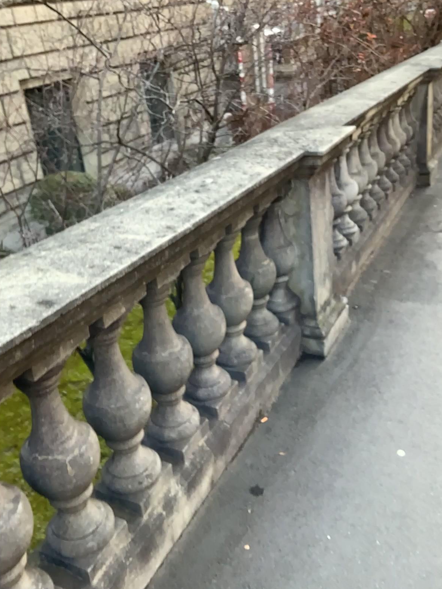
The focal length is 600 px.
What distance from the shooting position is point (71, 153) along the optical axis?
2.92 metres

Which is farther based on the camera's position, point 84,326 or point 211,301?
point 211,301

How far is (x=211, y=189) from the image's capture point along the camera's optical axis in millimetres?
1974

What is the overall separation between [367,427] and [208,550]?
2.77 ft

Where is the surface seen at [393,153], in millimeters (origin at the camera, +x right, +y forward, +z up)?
(1371, 4728, 1124)

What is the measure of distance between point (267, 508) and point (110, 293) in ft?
3.54

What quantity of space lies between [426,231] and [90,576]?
3.55 meters

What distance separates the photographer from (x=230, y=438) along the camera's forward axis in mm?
2325

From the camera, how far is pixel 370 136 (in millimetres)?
4166

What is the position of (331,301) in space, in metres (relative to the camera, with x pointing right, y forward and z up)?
(0.56, 3.04, -0.04)

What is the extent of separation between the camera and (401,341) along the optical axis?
3.03m

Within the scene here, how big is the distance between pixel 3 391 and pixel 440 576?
1.40 m

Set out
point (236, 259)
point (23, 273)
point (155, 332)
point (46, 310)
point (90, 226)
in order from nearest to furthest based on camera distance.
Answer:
point (46, 310)
point (23, 273)
point (90, 226)
point (155, 332)
point (236, 259)

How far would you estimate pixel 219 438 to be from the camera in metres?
2.27

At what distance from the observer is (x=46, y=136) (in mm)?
2817

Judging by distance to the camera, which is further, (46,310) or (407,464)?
(407,464)

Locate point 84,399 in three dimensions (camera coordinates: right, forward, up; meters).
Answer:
(-0.39, 1.75, -0.30)

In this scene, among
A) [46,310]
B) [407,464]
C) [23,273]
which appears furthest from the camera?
[407,464]

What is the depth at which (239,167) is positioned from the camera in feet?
7.31

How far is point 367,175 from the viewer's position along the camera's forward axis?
4122 mm

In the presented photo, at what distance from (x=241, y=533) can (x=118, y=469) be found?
1.67 ft

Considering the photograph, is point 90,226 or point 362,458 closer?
point 90,226

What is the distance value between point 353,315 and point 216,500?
152 centimetres
